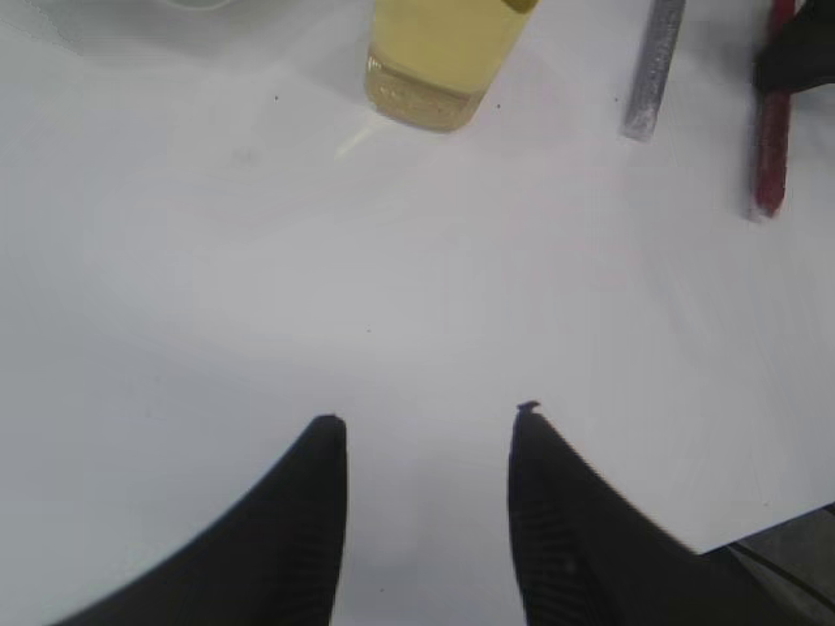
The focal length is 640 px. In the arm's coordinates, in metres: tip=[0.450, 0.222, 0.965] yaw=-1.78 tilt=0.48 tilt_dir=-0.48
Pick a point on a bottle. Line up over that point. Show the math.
Bottle: at (439, 51)
Spot straight below the gripper: (367, 395)
Offset right in the image ~ 0.024 m
Offset up in the image ~ 0.144 m
Image right, in the arm's axes = (cos(yaw), sin(yaw)) = (cos(-1.78), sin(-1.78)) = (-0.208, -0.978)
Image up, in the arm's axes = (-sin(yaw), cos(yaw)) = (0.978, -0.208)
Move = offset right * image right + offset up * image up = 0.024 * (-0.208, -0.978) + 0.144 * (0.978, -0.208) = (0.136, -0.053) m
Target = tip + move = (0.450, 0.222) + (0.136, -0.053) = (0.586, 0.169) m
Distance to move = sqrt(0.136**2 + (-0.053)**2) = 0.146 m
Already lined up (within 0.02 m)? 0.146 >= 0.02, so no
